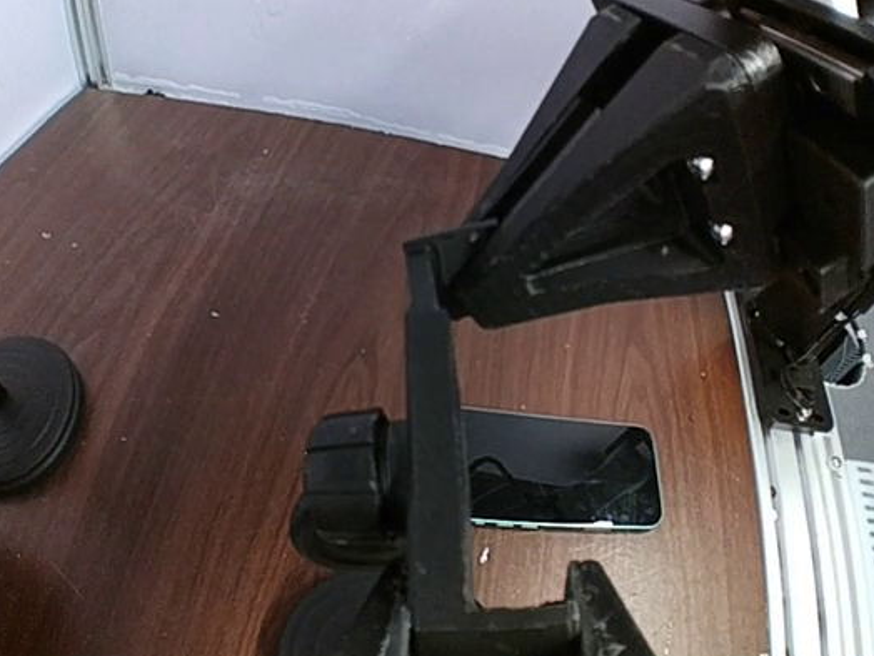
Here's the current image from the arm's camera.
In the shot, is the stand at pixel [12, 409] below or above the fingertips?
The stand at pixel [12, 409] appears above the fingertips in the shot.
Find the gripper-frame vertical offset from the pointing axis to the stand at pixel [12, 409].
Move 7.9 centimetres down.
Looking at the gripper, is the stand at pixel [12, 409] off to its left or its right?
Left, no doubt.
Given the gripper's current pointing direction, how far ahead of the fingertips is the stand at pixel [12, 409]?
13.5 centimetres forward.
